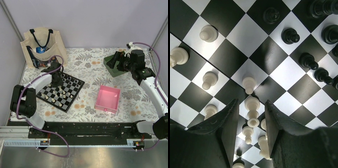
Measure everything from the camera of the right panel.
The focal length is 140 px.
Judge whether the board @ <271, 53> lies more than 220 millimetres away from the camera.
no

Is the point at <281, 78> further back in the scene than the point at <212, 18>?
yes

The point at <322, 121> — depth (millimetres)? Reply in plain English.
The depth is 202 millimetres.

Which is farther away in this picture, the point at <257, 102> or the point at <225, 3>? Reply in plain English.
That would be the point at <257, 102>.

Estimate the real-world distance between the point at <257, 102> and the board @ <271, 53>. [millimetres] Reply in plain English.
roughly 60 millimetres

